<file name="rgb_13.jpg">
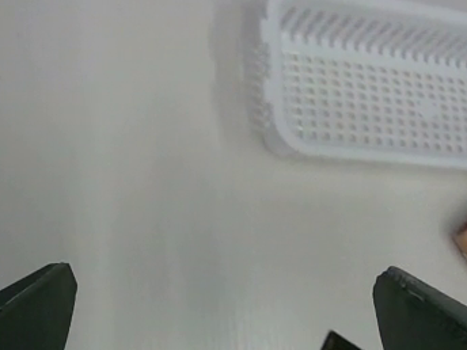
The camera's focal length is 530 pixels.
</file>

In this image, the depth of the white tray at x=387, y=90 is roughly 36.7 cm.
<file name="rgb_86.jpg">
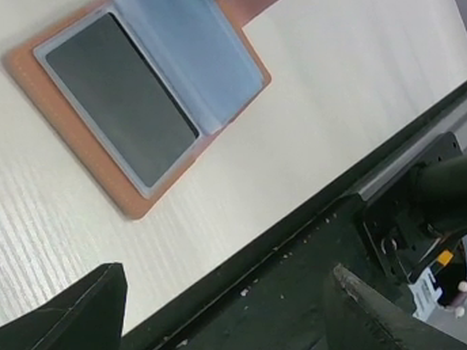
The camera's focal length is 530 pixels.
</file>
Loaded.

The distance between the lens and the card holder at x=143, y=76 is 30.1 cm.
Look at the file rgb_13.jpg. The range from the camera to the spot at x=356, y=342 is 31.3 cm.
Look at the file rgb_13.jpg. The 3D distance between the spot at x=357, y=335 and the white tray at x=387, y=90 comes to 16.5 cm.
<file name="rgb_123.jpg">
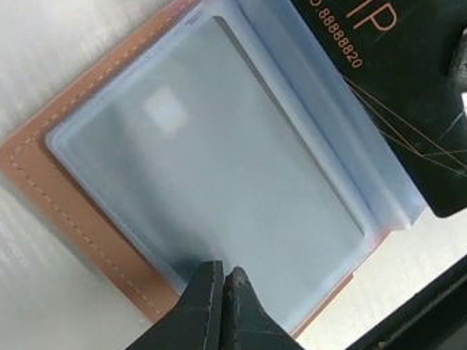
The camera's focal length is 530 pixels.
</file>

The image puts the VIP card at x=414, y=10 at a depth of 13.3 cm.
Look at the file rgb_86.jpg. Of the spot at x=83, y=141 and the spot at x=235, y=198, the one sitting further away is the spot at x=235, y=198.
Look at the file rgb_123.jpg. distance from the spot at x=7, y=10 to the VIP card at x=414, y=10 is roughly 10.0 cm
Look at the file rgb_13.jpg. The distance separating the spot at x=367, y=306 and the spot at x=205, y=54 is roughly 18.3 cm.
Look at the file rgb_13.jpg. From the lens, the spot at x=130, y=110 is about 30.3 cm away.
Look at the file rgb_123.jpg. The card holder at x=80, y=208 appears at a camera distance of 13.8 cm.
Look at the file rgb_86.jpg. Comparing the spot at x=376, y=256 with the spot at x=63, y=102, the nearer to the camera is the spot at x=63, y=102.
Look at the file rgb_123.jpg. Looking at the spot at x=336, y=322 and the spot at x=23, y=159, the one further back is the spot at x=336, y=322.
